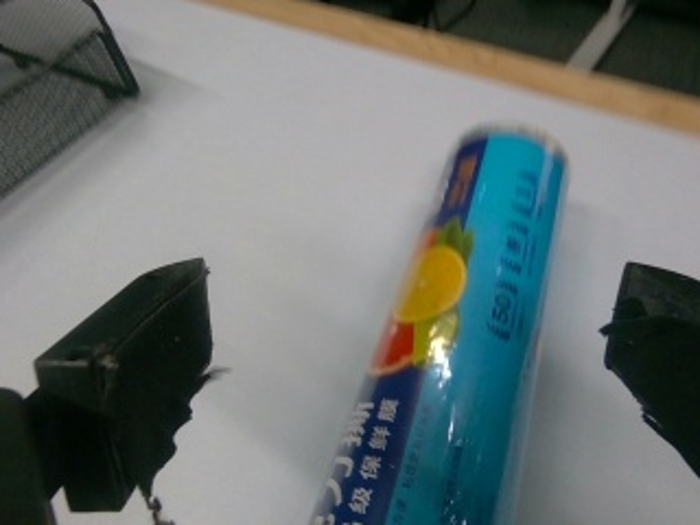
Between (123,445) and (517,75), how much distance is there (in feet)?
1.144

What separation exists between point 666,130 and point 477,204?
0.582 ft

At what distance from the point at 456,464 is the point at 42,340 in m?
0.212

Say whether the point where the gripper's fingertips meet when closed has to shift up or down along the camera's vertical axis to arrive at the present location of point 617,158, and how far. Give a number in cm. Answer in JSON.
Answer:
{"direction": "up", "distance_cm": 6.7}

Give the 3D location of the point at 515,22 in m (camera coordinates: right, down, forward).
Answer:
(0.549, -0.796, 1.558)

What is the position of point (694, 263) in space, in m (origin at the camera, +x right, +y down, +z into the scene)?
(0.168, 0.001, 0.226)

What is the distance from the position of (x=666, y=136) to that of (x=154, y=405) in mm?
314

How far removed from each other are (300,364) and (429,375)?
0.083 metres

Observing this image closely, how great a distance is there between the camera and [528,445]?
188mm

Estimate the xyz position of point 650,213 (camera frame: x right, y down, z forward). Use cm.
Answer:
(15.9, -2.6, 24.6)

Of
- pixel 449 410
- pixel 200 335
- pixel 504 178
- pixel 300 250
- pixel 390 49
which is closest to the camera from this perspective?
pixel 200 335

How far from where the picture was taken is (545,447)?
0.187 meters

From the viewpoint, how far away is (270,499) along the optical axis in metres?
0.187

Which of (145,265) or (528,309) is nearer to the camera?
(528,309)

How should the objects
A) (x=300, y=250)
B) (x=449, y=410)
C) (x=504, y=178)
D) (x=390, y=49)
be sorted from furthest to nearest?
(x=390, y=49) > (x=300, y=250) > (x=504, y=178) > (x=449, y=410)

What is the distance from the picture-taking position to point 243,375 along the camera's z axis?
218 mm

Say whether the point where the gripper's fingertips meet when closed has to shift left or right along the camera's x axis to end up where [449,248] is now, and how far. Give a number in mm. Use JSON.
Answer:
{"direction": "right", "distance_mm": 27}

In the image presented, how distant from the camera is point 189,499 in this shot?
0.624 ft

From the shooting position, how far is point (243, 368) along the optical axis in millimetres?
220

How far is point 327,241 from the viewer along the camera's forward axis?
0.257m

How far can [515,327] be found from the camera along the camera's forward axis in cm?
16.2

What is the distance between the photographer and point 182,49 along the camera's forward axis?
38.2 cm

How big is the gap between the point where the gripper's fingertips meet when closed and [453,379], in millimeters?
52

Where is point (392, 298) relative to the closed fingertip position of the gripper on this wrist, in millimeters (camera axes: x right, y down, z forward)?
(10, 11, 121)

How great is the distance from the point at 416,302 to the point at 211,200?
162 millimetres

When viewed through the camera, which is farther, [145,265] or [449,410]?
[145,265]

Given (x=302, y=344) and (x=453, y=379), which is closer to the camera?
(x=453, y=379)
